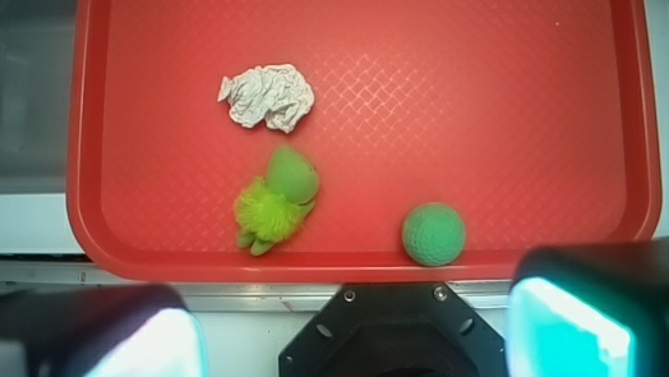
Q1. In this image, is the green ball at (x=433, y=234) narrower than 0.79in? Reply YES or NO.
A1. NO

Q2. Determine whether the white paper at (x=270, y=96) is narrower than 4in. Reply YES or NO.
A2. YES

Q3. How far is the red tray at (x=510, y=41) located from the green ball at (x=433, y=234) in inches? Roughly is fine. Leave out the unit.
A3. 6

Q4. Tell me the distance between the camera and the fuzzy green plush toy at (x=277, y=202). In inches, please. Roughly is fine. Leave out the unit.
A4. 11

